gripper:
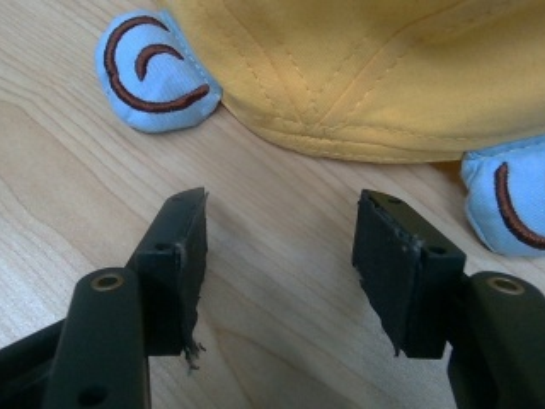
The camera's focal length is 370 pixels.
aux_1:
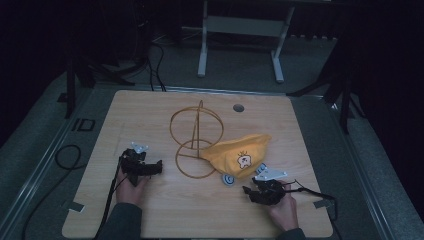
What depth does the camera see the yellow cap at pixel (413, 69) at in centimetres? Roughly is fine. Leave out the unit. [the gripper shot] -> 10
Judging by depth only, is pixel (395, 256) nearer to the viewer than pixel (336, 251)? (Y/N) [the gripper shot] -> Y.
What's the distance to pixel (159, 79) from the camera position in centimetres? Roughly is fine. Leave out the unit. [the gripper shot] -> 12
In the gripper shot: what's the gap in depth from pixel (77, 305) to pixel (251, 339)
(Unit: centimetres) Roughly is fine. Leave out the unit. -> 4
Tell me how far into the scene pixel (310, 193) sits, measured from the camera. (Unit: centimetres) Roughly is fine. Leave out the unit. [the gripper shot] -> 12
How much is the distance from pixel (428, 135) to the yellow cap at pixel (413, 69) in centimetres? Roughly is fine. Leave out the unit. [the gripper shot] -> 2
